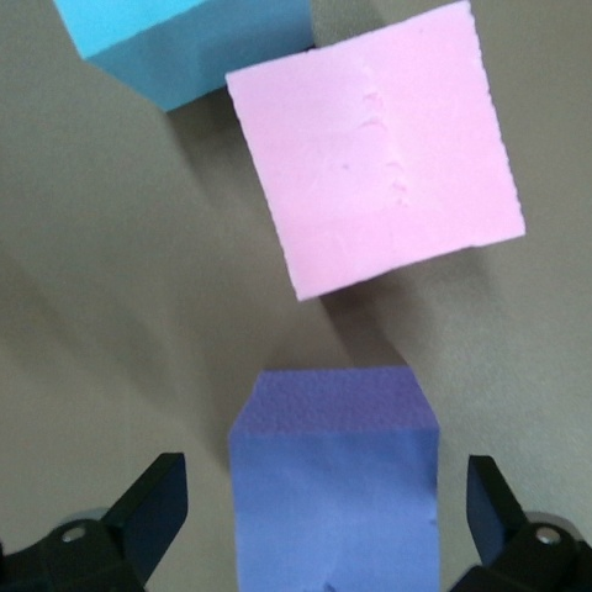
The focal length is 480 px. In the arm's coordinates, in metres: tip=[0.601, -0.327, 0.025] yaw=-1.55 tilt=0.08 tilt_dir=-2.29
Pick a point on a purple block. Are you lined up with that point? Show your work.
Purple block: pixel (334, 482)
Spot straight below the gripper: (326, 482)
Error right in the image ≈ 0.002 m
Error up in the image ≈ 0.016 m
Image right, in the arm's axes = (cos(yaw), sin(yaw)) = (cos(-1.55), sin(-1.55)) = (0.021, -1.000)
Image up, in the arm's axes = (-sin(yaw), cos(yaw)) = (1.000, 0.021)
Move = error right · image right + error up · image up = 0.002 · (0.021, -1.000) + 0.016 · (1.000, 0.021) = (0.016, -0.002) m
Target = tip + move = (0.601, -0.327) + (0.016, -0.002) = (0.617, -0.329) m
Length of the move = √(0.016² + (-0.002)²) = 0.016 m
Lined up (within 0.02 m)? 0.016 < 0.02, so yes
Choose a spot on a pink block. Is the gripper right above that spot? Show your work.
Pink block: pixel (378, 162)
Spot straight below the gripper: (326, 482)
Error right in the image ≈ 0.015 m
Error up in the image ≈ 0.103 m
Image right, in the arm's axes = (cos(yaw), sin(yaw)) = (cos(-1.55), sin(-1.55)) = (0.021, -1.000)
Image up, in the arm's axes = (-sin(yaw), cos(yaw)) = (1.000, 0.021)
Move = error right · image right + error up · image up = 0.015 · (0.021, -1.000) + 0.103 · (1.000, 0.021) = (0.103, -0.013) m
Target = tip + move = (0.601, -0.327) + (0.103, -0.013) = (0.704, -0.340) m
Length of the move = √(0.103² + (-0.013)²) = 0.104 m
Lined up (within 0.02 m)? 0.104 ≥ 0.02, so no
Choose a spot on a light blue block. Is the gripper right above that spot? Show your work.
Light blue block: pixel (181, 42)
Spot straight below the gripper: (326, 482)
Error right in the image ≈ -0.036 m
Error up in the image ≈ 0.137 m
Image right, in the arm's axes = (cos(yaw), sin(yaw)) = (cos(-1.55), sin(-1.55)) = (0.021, -1.000)
Image up, in the arm's axes = (-sin(yaw), cos(yaw)) = (1.000, 0.021)
Move = error right · image right + error up · image up = -0.036 · (0.021, -1.000) + 0.137 · (1.000, 0.021) = (0.136, 0.039) m
Target = tip + move = (0.601, -0.327) + (0.136, 0.039) = (0.737, -0.288) m
Length of the move = √(0.136² + 0.039²) = 0.141 m
Lined up (within 0.02 m)? 0.141 ≥ 0.02, so no
